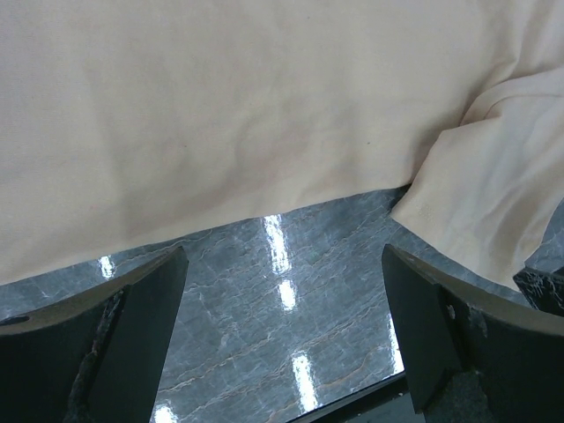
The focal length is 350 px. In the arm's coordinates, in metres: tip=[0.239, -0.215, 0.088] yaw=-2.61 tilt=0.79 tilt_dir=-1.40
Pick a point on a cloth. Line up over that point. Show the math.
Cloth: pixel (161, 121)
Spot straight below the gripper: (243, 224)
Error right in the picture ≈ -0.045 m
Error up in the picture ≈ 0.063 m
Picture right, in the arm's axes = (cos(yaw), sin(yaw)) = (cos(-2.61), sin(-2.61)) = (-0.862, -0.507)
Picture up, in the arm's axes = (-sin(yaw), cos(yaw)) = (0.507, -0.862)
Move = error right · picture right + error up · picture up = -0.045 · (-0.862, -0.507) + 0.063 · (0.507, -0.862) = (0.071, -0.031) m
Goal = tip + move = (0.239, -0.215) + (0.071, -0.031) = (0.310, -0.246) m
Distance to move = √(0.071² + (-0.031)²) = 0.077 m
Lined up before the move (within 0.02 m)? 0.077 ≥ 0.02, so no
